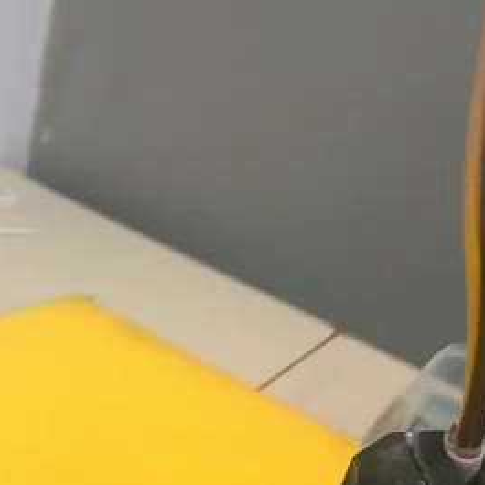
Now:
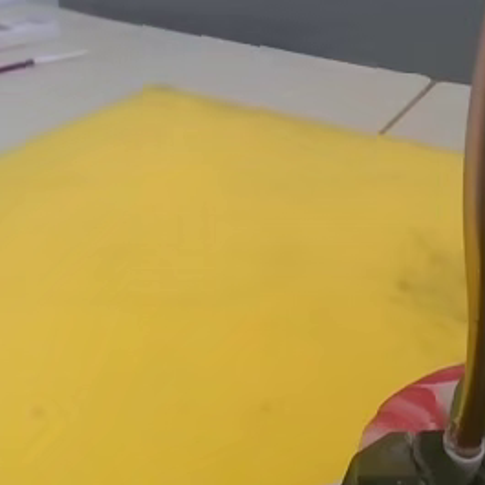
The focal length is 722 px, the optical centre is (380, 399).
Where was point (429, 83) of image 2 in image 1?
[330, 334]
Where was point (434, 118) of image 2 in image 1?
[323, 375]
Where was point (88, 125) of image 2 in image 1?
[6, 324]
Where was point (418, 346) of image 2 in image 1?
out of view
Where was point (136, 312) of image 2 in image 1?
out of view
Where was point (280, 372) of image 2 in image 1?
out of view
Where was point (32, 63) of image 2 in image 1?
out of view
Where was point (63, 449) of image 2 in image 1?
out of view
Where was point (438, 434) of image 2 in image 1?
on the gripper
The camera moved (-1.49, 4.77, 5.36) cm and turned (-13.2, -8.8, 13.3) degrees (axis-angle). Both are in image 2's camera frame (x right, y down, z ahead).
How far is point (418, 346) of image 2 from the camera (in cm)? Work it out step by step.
Match in image 1: out of view, so can't triangulate
Depth ≈ 24.8 cm
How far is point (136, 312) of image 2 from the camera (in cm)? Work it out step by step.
Match in image 1: out of view, so can't triangulate
Depth ≈ 24.8 cm
